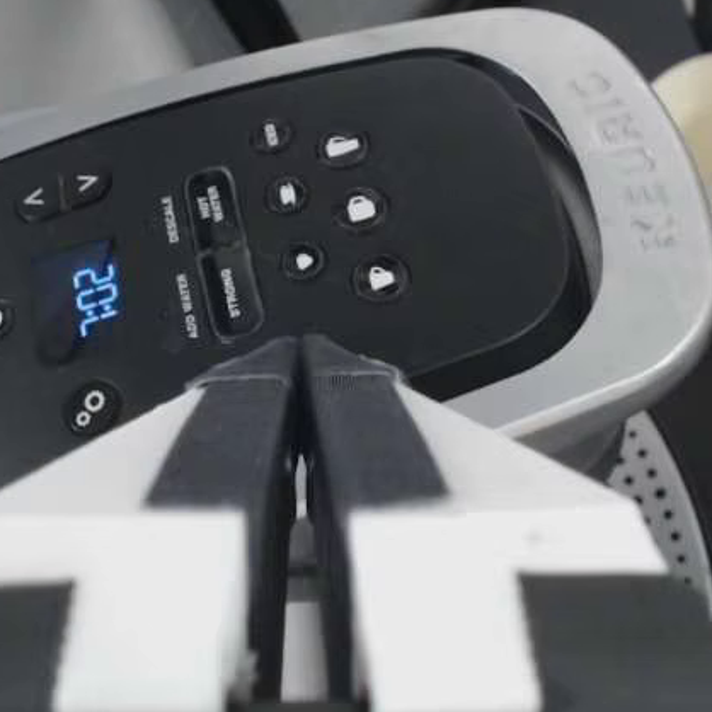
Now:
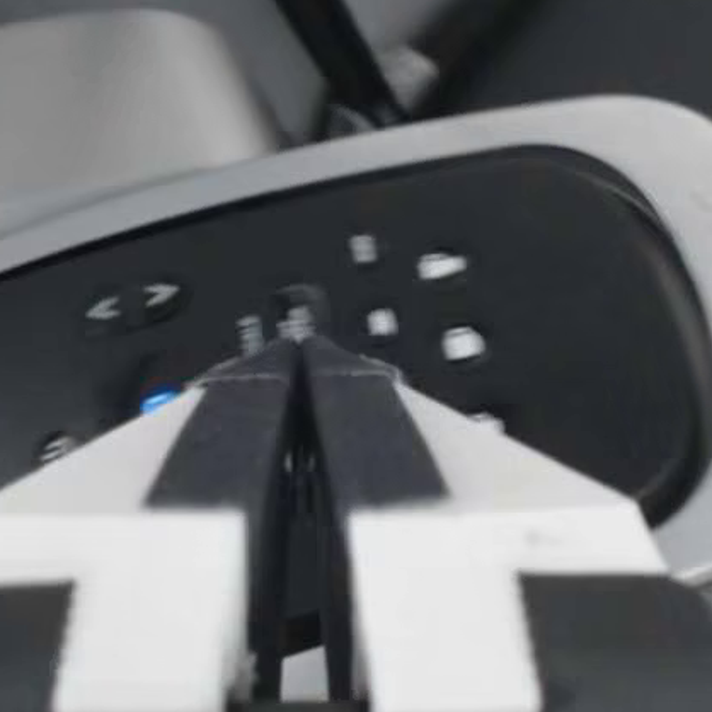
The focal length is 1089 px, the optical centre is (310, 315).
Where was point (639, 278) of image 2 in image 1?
[520, 149]
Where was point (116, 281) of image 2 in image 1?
[50, 176]
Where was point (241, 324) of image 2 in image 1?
[163, 202]
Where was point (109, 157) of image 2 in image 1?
[51, 90]
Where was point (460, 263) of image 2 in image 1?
[358, 143]
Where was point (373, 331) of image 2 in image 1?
[282, 202]
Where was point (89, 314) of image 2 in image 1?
[26, 201]
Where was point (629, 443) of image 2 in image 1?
[511, 286]
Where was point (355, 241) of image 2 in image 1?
[262, 130]
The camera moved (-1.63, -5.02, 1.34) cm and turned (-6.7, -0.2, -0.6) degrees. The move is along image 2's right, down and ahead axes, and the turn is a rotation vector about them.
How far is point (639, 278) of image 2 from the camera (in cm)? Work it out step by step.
Same point in image 1: (520, 149)
Lens distortion: small
With the camera's turn undone = (520, 149) rotated by (6.7, 0.2, 0.6) degrees = (532, 18)
Parallax in y = 18 − 278 = -260 px
Pixels from centre = 18 − 315 = -297 px
Depth = (focal length × move down − pixels from centre × move ahead) ÷ parallax = (1089 × (-5.02) − (-297) × 1.34) ÷ (-260) = (-5466.78 − (-397.98)) ÷ (-260) = -5068.8 ÷ (-260) = 19.5 cm
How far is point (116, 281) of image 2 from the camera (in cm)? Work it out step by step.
Same point in image 1: (50, 176)
Lens distortion: small
With the camera's turn undone = (50, 176) rotated by (6.7, 0.2, 0.6) degrees = (50, 41)
Parallax in y = 41 − 281 = -240 px
Pixels from centre = 41 − 315 = -274 px
Depth = (focal length × move down − pixels from centre × move ahead) ÷ parallax = (1089 × (-5.02) − (-274) × 1.34) ÷ (-240) = (-5466.78 − (-367.16)) ÷ (-240) = -5099.62 ÷ (-240) = 21.2 cm
